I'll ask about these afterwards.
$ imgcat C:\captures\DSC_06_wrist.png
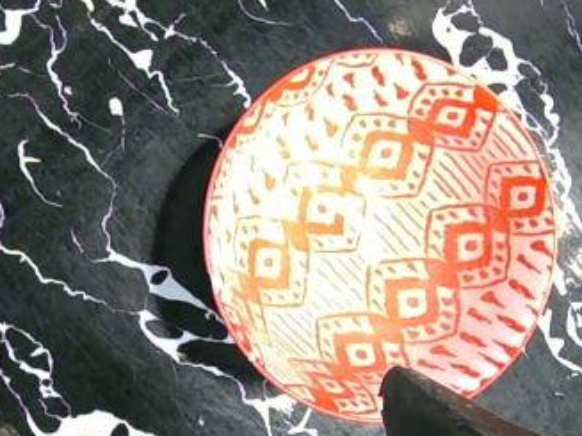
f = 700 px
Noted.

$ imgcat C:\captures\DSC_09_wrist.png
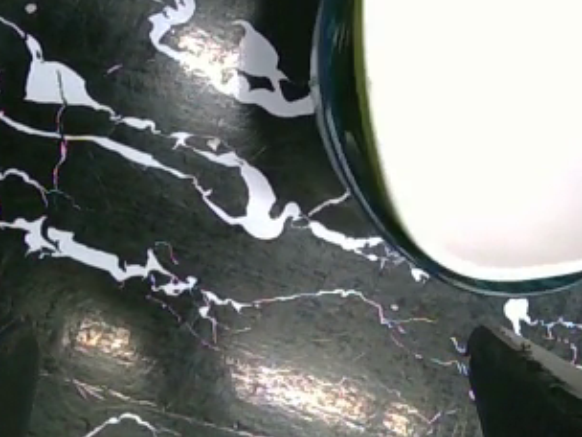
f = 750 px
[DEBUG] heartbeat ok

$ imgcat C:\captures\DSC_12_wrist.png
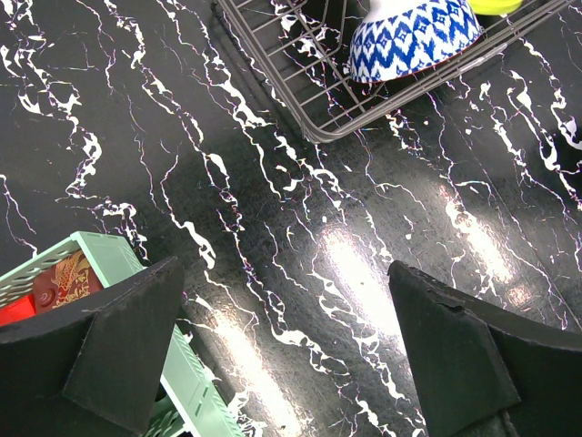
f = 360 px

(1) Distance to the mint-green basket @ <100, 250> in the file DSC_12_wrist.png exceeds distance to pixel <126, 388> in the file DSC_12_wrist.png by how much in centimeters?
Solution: 17.9 centimetres
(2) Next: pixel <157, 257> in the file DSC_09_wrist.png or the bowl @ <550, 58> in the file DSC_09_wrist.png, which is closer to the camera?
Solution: the bowl @ <550, 58> in the file DSC_09_wrist.png
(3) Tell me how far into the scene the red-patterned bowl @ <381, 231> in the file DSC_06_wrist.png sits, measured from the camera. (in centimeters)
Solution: 27.4 centimetres
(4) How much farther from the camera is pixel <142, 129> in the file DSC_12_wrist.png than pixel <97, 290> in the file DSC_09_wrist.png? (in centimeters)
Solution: 11.8 centimetres
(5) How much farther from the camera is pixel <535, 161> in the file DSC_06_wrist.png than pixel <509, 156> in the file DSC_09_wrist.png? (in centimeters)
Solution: 5.3 centimetres
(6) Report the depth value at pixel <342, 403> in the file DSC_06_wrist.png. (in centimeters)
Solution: 22.0 centimetres
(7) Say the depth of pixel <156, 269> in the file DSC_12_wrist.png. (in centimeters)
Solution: 12.3 centimetres
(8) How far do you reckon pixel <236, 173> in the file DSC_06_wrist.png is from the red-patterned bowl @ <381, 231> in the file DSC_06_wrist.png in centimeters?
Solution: 7.1 centimetres
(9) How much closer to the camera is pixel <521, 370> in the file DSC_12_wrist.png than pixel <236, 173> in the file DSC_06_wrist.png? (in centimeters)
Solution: 16.2 centimetres
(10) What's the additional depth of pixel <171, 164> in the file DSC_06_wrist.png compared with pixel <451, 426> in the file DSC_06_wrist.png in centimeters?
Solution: 14.7 centimetres
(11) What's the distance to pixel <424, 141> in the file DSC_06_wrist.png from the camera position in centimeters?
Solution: 26.4 centimetres
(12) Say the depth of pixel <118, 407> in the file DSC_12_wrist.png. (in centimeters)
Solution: 9.2 centimetres
